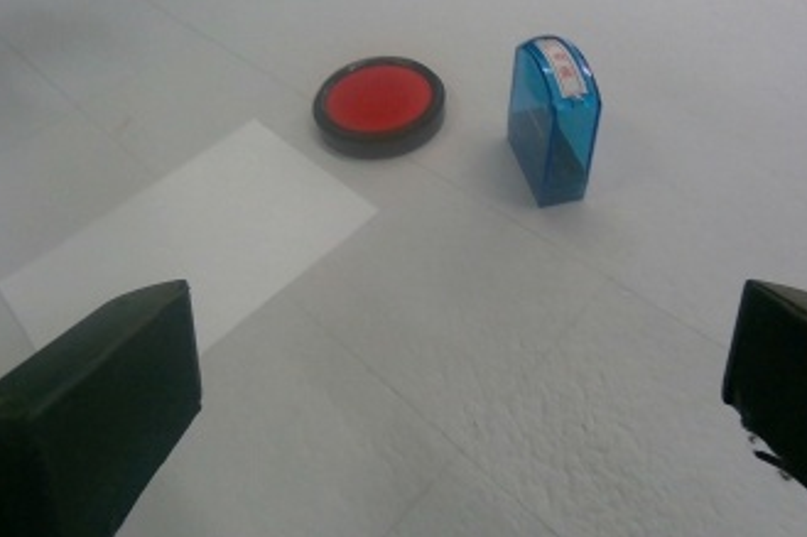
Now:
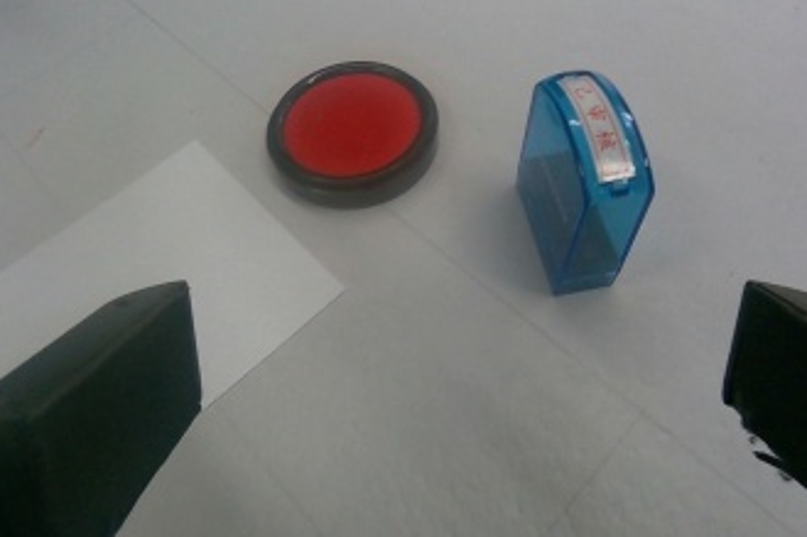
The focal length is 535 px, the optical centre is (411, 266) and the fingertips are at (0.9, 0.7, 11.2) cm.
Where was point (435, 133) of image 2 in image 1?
[443, 102]
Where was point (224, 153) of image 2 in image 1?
[278, 126]
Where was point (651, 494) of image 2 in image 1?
[618, 329]
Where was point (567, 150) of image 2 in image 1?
[544, 97]
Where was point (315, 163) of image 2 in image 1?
[351, 123]
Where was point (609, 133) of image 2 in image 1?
[568, 68]
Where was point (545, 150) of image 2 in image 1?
[528, 105]
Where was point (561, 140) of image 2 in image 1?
[539, 87]
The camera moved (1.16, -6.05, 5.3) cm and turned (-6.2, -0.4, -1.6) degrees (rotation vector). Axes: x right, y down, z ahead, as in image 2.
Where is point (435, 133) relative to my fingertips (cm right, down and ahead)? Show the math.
Same point in image 1: (443, 102)
Lens distortion: small
Corrected for the turn = (443, 102) rotated by (6.2, 0.4, 1.6) degrees = (454, 37)
Disparity in y = 37 - 133 = -96 px
Pixels from centre = 37 - 266 = -229 px
Depth = (focal length * move down - pixels from centre * move ahead) / disparity = (535 * (-6.05) - (-229) * 5.3) / (-96) = (-3236.75 - (-1213.7)) / (-96) = -2023.05 / (-96) = 21.1 cm
Right of the camera = (x - centre x) * depth / focal length = (435 - 411) * 21.1 / 535 = 0.9 cm
Down from the camera = (y - centre y) * depth / focal length = (133 - 266) * 21.1 / 535 = -5.2 cm
From the fingertips = (right, down, depth) - fingertips = (0.9, -5.2, 21.1) - (0.9, 0.7, 11.2) = (0.0, -5.9, 9.9) cm
If I closed now, would that point be between the fingertips? no
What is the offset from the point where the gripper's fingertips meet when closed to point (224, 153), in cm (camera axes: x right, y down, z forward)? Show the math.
Same point in image 1: (278, 126)
Lens distortion: small
Corrected for the turn = (278, 126) rotated by (6.2, 0.4, 1.6) degrees = (282, 59)
Disparity in y = 59 - 153 = -94 px
Pixels from centre = 59 - 266 = -207 px
Depth = (focal length * move down - pixels from centre * move ahead) / disparity = (535 * (-6.05) - (-207) * 5.3) / (-94) = (-3236.75 - (-1097.1)) / (-94) = -2139.65 / (-94) = 22.8 cm
Right of the camera = (x - centre x) * depth / focal length = (224 - 411) * 22.8 / 535 = -8.0 cm
Down from the camera = (y - centre y) * depth / focal length = (153 - 266) * 22.8 / 535 = -4.8 cm
From the fingertips = (right, down, depth) - fingertips = (-8.0, -4.8, 22.8) - (0.9, 0.7, 11.2) = (-8.9, -5.5, 11.6) cm
If I closed now, would that point be between the fingertips? no
